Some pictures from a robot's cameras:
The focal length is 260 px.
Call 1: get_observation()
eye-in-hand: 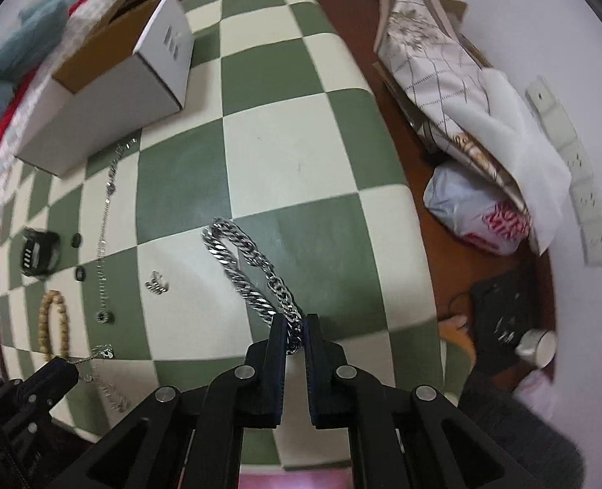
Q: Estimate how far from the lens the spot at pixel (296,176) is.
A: 5.9 in.
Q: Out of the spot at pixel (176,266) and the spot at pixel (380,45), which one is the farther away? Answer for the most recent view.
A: The spot at pixel (380,45).
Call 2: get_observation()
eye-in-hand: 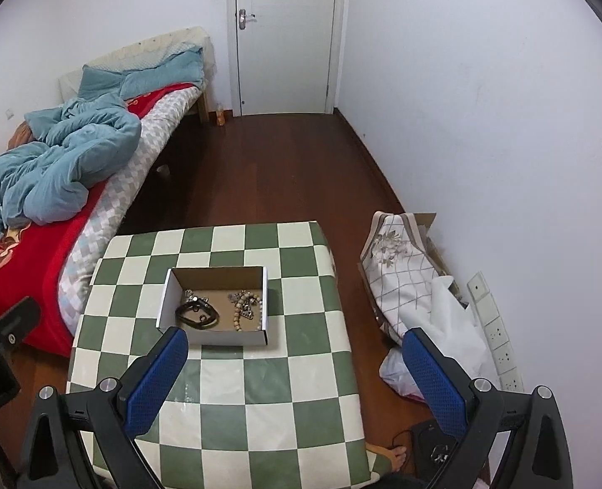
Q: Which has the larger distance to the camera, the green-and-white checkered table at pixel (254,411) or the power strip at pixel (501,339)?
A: The power strip.
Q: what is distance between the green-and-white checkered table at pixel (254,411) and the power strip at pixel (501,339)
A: 29.0 in.
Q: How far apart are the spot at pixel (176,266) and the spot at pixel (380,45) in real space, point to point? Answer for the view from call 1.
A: 26.1 in.
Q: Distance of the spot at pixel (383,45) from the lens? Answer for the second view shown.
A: 44.0 in.
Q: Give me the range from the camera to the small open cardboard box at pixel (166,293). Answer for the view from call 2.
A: 15.6 in.
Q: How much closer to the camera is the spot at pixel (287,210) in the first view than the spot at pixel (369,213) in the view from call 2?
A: 47.0 in.
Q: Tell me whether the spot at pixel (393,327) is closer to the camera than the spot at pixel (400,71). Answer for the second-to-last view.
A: Yes.
